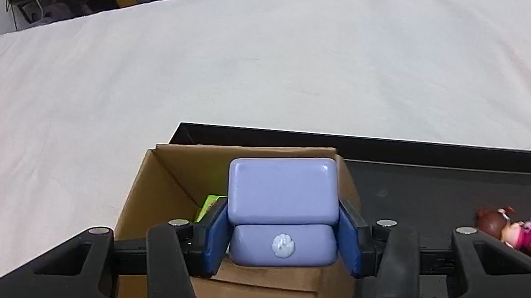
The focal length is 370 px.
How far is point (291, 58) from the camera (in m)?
0.467
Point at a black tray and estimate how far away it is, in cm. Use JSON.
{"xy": [434, 188], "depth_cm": 30.5}
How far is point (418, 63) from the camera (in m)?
0.410
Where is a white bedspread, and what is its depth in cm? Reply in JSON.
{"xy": [24, 141], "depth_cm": 49.7}
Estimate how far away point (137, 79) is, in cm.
51.5
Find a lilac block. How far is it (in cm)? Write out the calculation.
Location: (269, 190)
Opposite edges: (229, 191), (337, 191)
Apparent size = 337 - 229 = 108 px
Real size: about 3.7 cm
Depth = focal length * real size / apparent size = 370 * 3.7 / 108 = 12.7 cm
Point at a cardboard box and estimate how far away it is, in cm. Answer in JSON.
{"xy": [175, 179], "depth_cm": 29.9}
